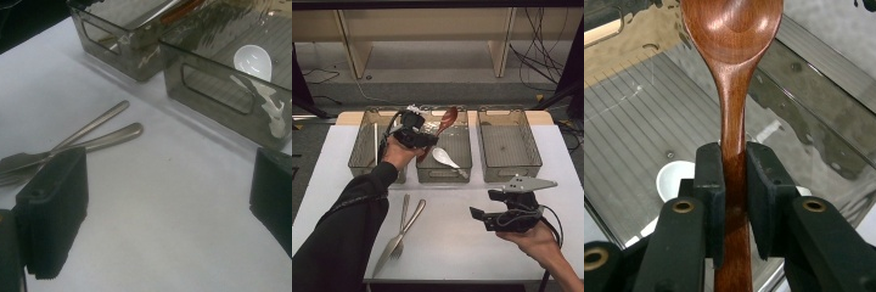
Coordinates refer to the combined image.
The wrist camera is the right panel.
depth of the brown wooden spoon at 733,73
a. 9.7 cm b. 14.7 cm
a

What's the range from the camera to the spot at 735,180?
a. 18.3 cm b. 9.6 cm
b

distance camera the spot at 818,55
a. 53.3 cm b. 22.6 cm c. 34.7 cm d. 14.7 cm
c

